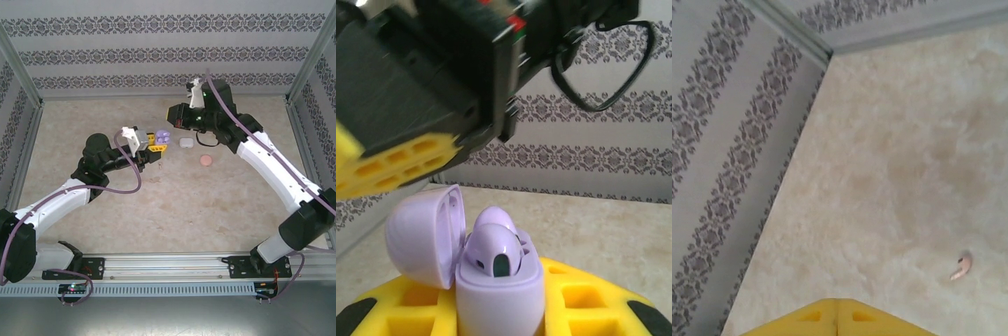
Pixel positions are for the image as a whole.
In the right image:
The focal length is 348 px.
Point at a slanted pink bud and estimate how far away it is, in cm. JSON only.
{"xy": [964, 266], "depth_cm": 40.1}
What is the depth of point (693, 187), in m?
0.684
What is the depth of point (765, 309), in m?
0.622
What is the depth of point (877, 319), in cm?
7.7
